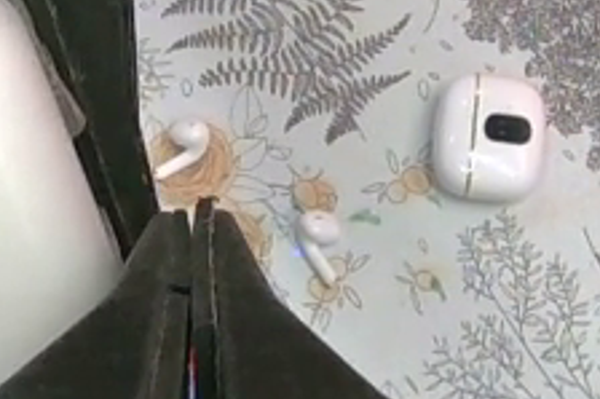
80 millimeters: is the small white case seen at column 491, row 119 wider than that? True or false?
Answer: false
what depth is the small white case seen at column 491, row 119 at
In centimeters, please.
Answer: 43.0 centimeters or so.
